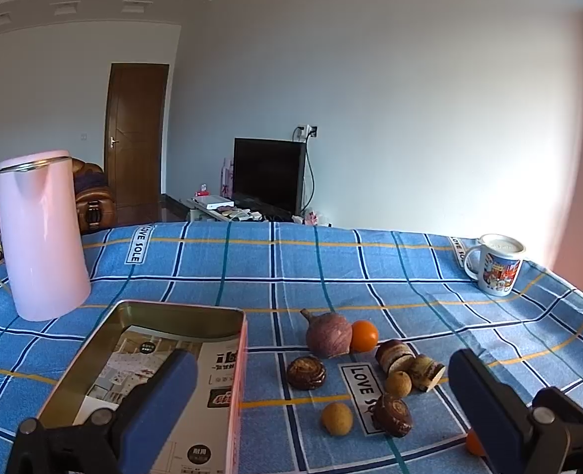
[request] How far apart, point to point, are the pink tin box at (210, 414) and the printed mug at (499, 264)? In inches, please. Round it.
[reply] 20 inches
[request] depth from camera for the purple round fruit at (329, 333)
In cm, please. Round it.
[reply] 29 centimetres
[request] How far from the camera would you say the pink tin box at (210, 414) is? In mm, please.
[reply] 218 millimetres
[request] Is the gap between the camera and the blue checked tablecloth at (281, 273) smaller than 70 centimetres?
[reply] yes
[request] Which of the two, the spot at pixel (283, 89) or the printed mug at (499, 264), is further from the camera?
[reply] the spot at pixel (283, 89)
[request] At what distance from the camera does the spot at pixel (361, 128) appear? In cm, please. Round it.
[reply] 154 centimetres
